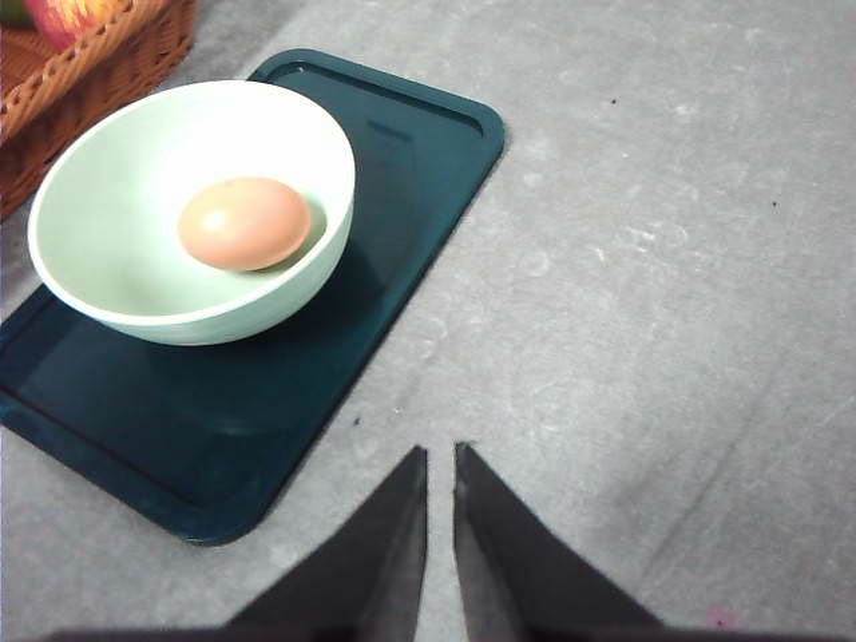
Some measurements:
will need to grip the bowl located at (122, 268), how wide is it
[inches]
5.1 inches.
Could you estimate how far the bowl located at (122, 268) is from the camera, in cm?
27.3 centimeters.
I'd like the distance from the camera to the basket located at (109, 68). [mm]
327 millimeters.
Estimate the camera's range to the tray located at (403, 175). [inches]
12.9 inches.
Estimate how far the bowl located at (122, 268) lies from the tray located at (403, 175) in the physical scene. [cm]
14.5 centimeters.
